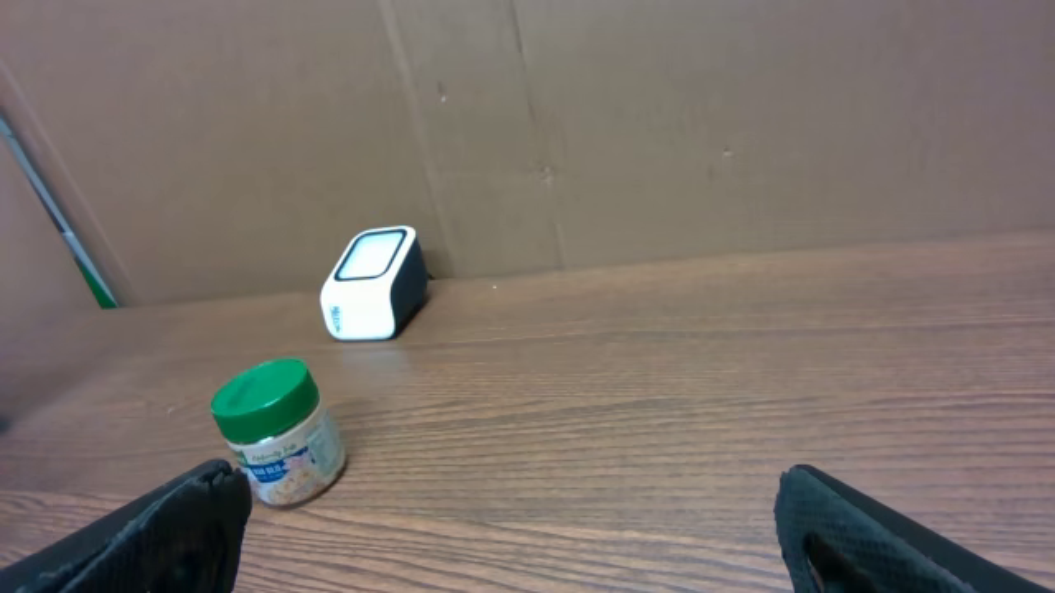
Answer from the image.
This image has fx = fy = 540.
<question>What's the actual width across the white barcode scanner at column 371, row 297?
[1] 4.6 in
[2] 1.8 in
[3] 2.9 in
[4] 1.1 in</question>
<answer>[1] 4.6 in</answer>
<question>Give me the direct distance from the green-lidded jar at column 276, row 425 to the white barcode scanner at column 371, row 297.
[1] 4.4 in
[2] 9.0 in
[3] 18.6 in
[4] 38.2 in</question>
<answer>[2] 9.0 in</answer>
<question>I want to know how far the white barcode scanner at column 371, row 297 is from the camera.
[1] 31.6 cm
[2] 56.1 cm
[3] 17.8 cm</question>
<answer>[2] 56.1 cm</answer>
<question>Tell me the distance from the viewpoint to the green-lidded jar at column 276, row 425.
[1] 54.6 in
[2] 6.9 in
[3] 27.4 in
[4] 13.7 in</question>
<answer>[4] 13.7 in</answer>
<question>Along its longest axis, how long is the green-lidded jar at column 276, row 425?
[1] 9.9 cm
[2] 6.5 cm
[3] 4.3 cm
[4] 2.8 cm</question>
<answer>[1] 9.9 cm</answer>
